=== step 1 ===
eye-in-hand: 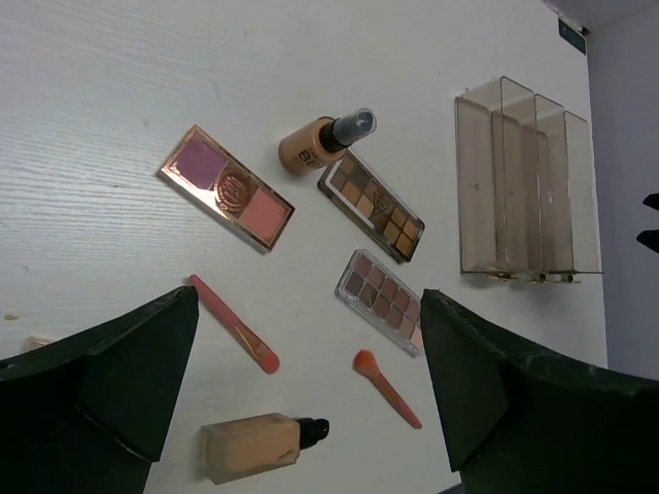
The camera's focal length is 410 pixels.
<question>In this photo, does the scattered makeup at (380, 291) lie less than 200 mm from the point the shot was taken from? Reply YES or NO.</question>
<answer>NO</answer>
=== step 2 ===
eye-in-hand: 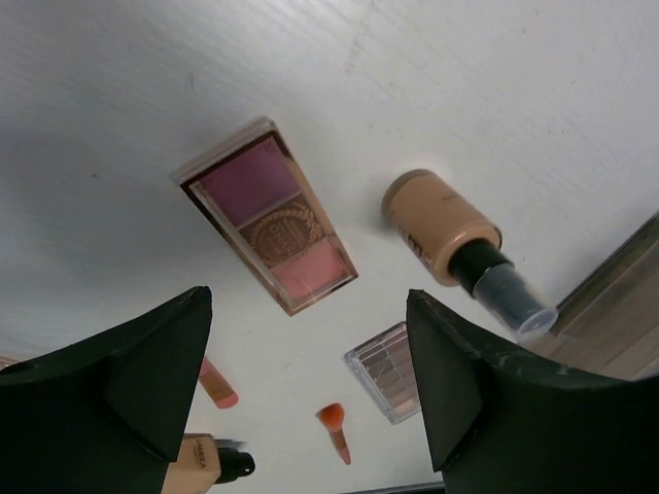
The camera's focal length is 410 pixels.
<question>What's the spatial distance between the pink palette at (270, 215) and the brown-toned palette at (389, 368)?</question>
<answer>~187 mm</answer>
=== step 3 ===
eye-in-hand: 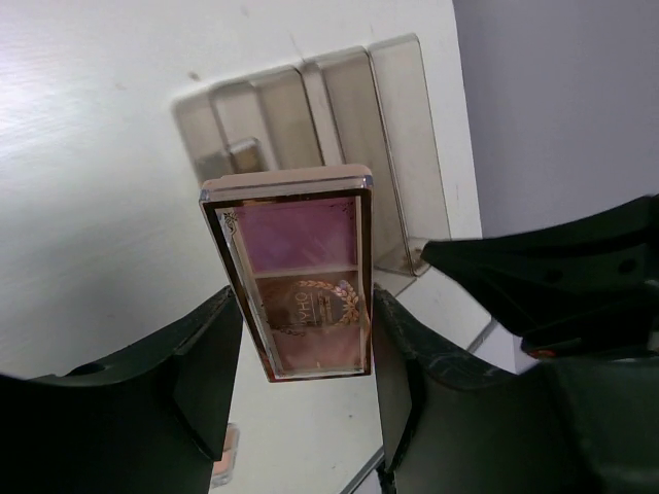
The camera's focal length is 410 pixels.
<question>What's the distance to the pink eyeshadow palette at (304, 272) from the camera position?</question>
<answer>~133 mm</answer>
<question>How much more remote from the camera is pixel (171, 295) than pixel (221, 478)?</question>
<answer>~215 mm</answer>
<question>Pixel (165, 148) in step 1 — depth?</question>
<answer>~296 mm</answer>
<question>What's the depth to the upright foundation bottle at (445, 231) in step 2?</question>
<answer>~177 mm</answer>
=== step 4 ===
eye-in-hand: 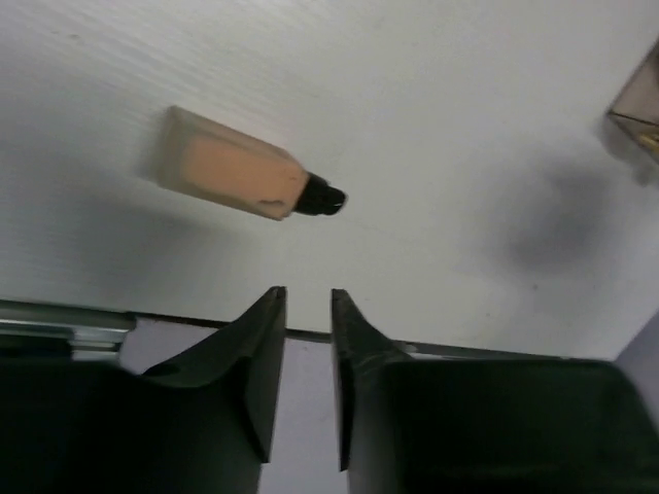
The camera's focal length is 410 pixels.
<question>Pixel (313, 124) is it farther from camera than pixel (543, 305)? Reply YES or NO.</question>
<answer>NO</answer>
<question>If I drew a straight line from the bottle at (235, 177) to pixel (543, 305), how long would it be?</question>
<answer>~393 mm</answer>
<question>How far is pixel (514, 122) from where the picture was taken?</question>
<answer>~286 mm</answer>
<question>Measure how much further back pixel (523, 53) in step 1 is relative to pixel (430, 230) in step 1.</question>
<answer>~154 mm</answer>
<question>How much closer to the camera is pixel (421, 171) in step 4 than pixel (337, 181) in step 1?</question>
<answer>106 mm</answer>
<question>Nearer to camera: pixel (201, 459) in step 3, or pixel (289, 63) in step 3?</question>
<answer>pixel (201, 459) in step 3</answer>
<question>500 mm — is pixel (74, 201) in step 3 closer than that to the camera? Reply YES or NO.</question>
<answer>YES</answer>
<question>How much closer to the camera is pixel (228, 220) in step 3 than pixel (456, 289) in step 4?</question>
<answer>245 mm</answer>
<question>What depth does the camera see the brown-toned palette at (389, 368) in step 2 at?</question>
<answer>~317 mm</answer>
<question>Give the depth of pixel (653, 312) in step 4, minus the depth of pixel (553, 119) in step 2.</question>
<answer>379 mm</answer>
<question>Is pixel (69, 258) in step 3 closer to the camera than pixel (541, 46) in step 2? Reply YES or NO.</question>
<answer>NO</answer>
